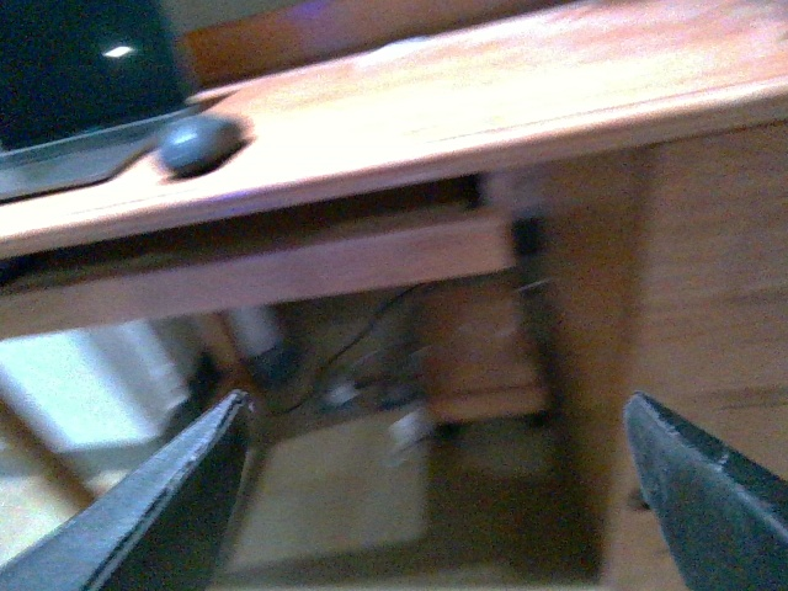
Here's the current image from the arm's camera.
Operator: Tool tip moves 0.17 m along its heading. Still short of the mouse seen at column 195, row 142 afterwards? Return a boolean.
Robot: true
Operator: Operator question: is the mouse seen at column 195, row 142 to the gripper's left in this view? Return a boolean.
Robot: true
